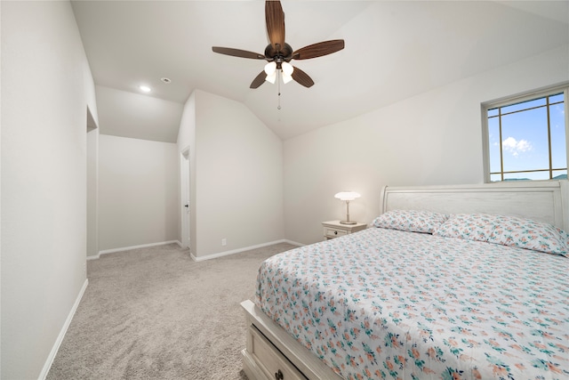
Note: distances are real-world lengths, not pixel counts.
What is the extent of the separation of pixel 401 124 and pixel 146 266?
4.35 meters

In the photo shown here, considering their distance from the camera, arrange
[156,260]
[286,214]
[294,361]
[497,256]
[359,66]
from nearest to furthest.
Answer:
1. [294,361]
2. [497,256]
3. [359,66]
4. [156,260]
5. [286,214]

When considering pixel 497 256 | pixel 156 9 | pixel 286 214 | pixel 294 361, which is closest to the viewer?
pixel 294 361

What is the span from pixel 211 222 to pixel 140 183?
213cm

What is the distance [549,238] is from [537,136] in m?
1.23

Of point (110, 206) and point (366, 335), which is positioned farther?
point (110, 206)

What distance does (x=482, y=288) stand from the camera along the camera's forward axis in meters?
0.95

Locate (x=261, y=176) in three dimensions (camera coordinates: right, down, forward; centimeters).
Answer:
(-48, -28, 432)

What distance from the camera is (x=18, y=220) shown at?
3.61ft

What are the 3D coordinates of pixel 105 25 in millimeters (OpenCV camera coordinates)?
(-1984, -1821, 2252)

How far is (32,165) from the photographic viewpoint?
4.09ft

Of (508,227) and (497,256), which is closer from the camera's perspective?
(497,256)

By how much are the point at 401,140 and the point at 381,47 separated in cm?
115

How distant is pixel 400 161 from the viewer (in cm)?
278

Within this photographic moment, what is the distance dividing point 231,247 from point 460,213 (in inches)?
134

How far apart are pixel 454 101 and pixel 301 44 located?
1896mm

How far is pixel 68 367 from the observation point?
1388 millimetres

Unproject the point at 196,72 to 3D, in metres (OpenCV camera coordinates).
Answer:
(-1.32, -1.75, 3.03)

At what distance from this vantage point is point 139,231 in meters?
4.34

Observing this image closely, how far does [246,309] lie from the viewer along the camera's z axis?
4.51 feet

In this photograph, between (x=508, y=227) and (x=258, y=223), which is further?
(x=258, y=223)

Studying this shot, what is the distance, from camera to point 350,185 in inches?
133

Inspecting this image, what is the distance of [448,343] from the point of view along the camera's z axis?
631 mm
